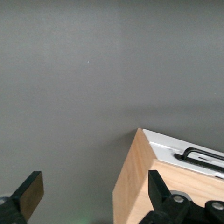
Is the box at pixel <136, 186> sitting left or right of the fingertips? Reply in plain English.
In this image, the box at pixel <136, 186> sits on the gripper's right.
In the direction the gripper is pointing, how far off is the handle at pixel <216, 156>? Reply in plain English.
Depth-wise, along the approach, the handle at pixel <216, 156> lies in front of the fingers by 26.8 centimeters.
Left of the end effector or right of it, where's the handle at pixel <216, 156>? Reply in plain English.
The side of the gripper that the handle at pixel <216, 156> is on is the right.
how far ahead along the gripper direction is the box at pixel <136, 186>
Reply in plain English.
Moving straight along its axis, the tool tip reaches the level of the box at pixel <136, 186> after 24.9 centimeters.
